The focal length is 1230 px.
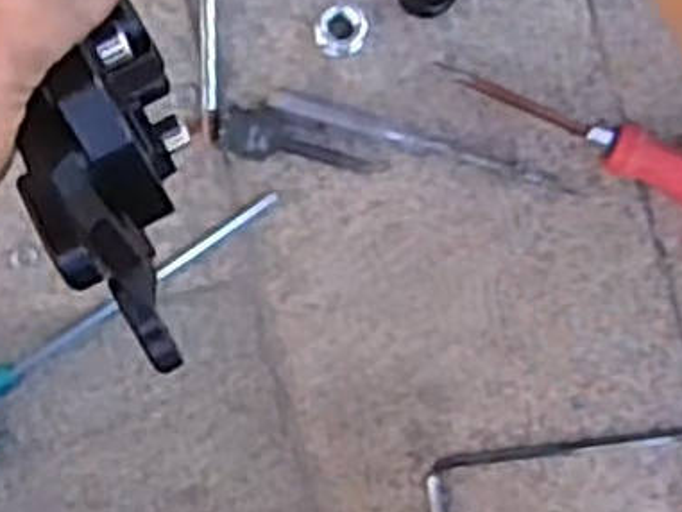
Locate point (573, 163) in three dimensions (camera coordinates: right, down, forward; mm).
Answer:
(119, -47, 625)

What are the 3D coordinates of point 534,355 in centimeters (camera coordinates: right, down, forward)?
(9.7, 5.0, 61.5)

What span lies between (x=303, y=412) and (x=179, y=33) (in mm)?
199

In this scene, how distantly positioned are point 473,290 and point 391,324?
0.045 metres

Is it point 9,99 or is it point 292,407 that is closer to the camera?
point 9,99

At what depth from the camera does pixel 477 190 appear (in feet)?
2.032

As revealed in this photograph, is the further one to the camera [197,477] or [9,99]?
[197,477]

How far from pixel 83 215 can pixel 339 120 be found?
0.318 meters

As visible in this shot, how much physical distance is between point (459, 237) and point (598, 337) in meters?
0.086

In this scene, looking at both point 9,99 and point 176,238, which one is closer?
point 9,99

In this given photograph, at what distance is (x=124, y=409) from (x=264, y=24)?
20.3cm

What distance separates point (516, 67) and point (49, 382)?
27.9 cm

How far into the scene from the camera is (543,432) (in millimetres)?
613

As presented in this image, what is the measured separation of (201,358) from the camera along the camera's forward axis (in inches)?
23.83

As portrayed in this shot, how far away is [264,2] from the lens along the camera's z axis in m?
0.623

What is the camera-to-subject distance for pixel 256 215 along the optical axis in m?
0.611

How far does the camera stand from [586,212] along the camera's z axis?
0.624 m

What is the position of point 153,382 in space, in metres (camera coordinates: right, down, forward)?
(-0.091, 0.061, 0.604)

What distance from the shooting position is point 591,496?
61.1 centimetres

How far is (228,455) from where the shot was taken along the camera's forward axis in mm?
604

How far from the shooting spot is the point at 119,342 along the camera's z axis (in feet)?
1.976
